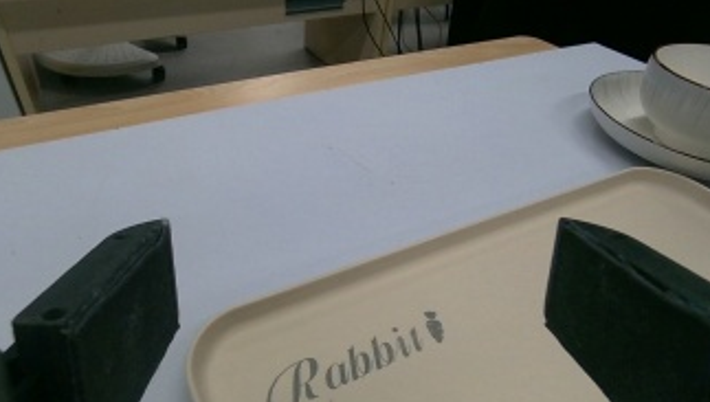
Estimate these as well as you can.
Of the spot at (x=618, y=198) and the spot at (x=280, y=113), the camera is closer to the spot at (x=618, y=198).
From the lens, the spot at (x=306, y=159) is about 0.374 meters away.
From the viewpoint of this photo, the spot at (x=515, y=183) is 0.374 meters away.
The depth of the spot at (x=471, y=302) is 0.272 meters.
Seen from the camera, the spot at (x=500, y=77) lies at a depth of 0.537 meters.
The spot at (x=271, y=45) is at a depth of 2.130 meters.
